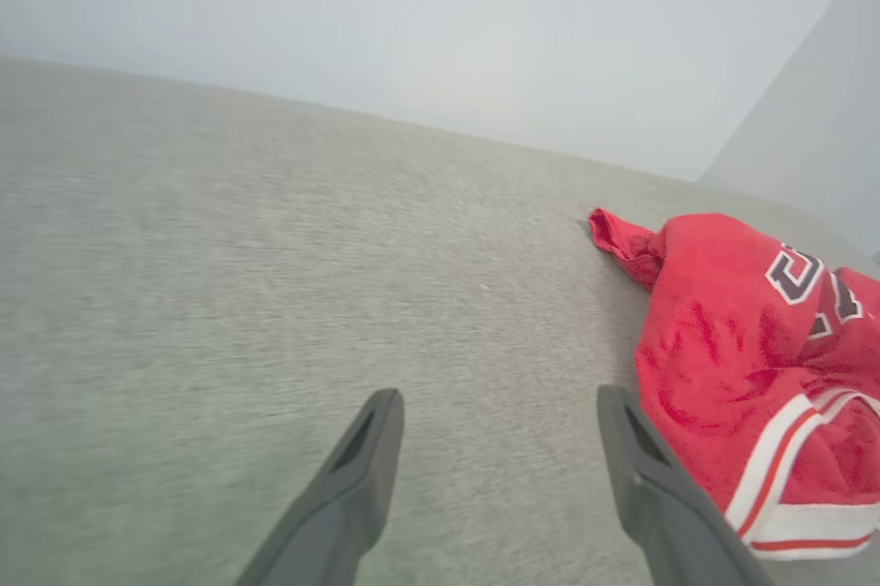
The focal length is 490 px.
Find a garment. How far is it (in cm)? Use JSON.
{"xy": [811, 471], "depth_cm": 17.9}
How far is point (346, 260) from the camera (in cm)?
18.5
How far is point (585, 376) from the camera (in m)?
0.195
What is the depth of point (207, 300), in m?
0.155
